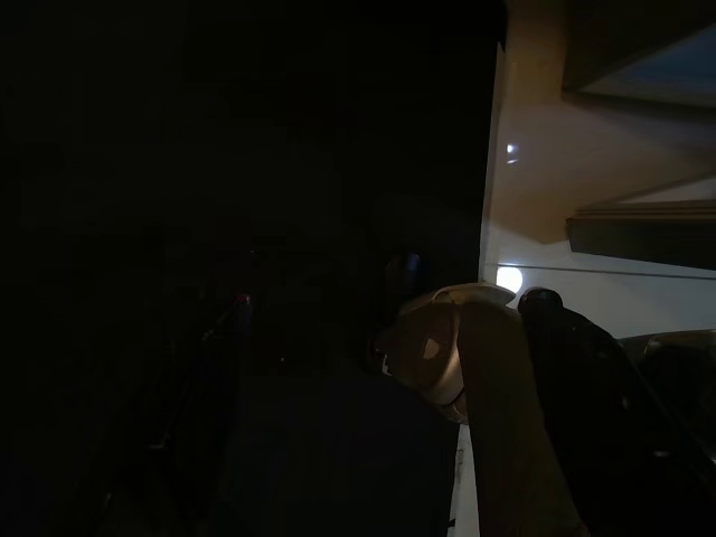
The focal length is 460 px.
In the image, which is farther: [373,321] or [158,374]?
[373,321]

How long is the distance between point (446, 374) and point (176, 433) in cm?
25.0

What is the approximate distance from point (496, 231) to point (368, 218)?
0.198 metres

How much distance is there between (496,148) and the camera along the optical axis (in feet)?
2.191

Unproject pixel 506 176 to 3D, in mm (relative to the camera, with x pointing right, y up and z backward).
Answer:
(217, 132, -675)

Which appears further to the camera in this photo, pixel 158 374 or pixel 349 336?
pixel 349 336

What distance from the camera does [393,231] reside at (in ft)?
2.135

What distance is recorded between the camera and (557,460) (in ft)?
0.279

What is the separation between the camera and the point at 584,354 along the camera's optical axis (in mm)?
81

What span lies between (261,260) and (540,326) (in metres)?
0.562

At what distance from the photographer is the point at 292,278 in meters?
0.638

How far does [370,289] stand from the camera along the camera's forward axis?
65.4 cm

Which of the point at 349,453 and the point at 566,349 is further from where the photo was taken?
the point at 349,453

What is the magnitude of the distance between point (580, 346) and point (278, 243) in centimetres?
57.1

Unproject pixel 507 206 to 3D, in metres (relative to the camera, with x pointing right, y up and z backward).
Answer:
(0.221, 0.088, -0.682)

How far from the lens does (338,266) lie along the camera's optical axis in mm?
644

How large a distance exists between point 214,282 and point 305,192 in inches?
6.96

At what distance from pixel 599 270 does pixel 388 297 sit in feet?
1.140

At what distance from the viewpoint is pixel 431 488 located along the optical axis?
695mm

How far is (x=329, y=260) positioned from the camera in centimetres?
64.1

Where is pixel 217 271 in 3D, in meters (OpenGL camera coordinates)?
(-0.198, -0.009, -0.623)
